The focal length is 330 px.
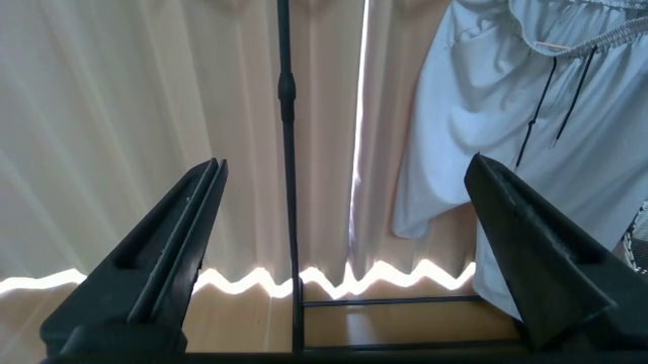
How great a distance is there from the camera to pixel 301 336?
40.15 inches

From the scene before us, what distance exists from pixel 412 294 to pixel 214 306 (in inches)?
27.15

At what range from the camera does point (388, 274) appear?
3.978 feet

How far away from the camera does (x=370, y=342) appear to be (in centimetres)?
102.8

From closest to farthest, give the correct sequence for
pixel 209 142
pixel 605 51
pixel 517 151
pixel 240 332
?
1. pixel 605 51
2. pixel 517 151
3. pixel 209 142
4. pixel 240 332

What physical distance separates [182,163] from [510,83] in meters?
0.820

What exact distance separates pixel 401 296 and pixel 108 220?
99.0 centimetres

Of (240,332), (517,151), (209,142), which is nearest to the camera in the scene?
(517,151)

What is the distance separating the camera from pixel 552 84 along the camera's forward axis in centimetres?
56.2

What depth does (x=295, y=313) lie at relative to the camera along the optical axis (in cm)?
99.4

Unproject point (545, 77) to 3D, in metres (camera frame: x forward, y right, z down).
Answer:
(0.570, 0.392, -0.179)

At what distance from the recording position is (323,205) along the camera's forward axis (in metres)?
1.027

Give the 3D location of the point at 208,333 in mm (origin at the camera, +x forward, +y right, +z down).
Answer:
(1060, -359, 494)

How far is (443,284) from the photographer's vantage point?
1.186 metres

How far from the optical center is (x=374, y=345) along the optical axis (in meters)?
1.020

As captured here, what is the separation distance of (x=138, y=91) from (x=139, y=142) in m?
0.136

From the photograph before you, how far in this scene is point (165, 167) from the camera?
91.6 cm

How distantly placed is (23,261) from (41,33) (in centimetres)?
87.4

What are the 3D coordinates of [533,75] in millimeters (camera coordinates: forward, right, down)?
(591, 385, -189)

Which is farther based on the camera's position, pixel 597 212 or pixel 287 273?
pixel 287 273

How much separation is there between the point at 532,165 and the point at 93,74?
3.111 feet

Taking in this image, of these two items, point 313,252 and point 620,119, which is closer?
point 620,119

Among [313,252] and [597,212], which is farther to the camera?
[313,252]
